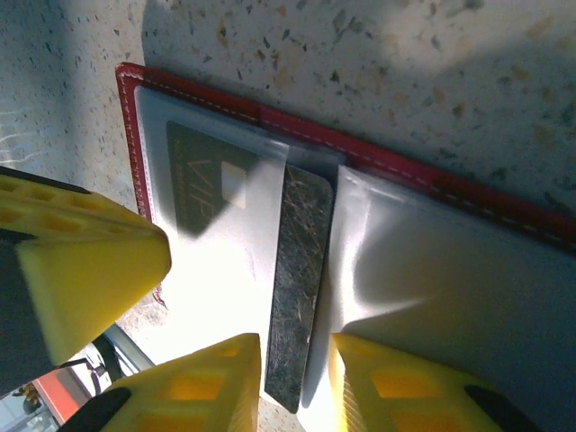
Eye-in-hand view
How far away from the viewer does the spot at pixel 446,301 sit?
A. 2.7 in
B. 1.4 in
A

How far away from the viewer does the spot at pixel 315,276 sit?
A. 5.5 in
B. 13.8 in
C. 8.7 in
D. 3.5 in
D

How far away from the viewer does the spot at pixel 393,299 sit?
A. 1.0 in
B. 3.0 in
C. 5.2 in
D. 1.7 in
B

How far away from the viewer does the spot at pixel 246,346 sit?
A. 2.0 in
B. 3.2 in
B

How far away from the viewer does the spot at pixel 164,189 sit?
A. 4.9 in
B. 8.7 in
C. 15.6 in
A

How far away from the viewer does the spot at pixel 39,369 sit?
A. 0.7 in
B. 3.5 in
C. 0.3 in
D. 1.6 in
B

